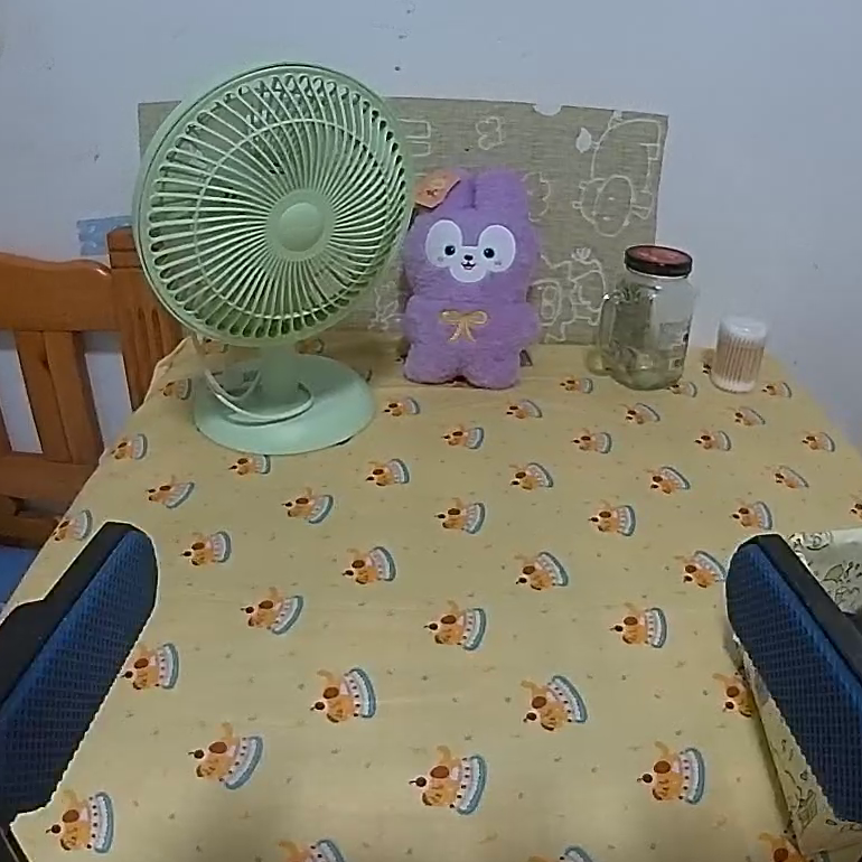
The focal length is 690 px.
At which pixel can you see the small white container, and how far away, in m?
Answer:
(740, 354), 0.694 metres
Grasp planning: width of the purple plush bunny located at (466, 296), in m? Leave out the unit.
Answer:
0.130
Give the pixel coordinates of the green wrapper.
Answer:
Not visible.
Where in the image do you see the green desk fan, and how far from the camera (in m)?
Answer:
(279, 251), 0.471 metres
